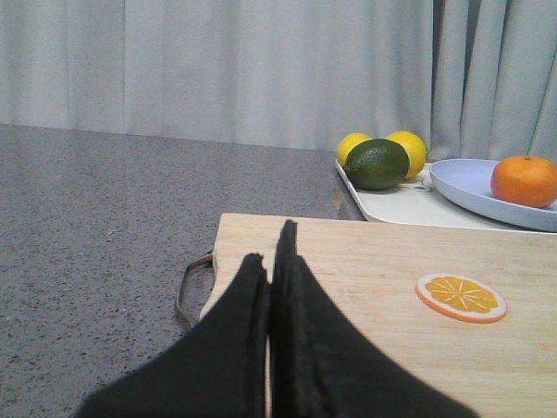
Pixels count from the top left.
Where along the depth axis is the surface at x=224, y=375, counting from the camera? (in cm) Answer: About 6.6 cm from the camera.
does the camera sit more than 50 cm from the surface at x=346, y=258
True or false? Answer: false
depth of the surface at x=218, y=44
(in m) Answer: Estimated at 0.720 m.
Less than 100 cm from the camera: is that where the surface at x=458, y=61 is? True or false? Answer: true
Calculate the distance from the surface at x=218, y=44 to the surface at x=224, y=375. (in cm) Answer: Somewhere around 72.0 cm.
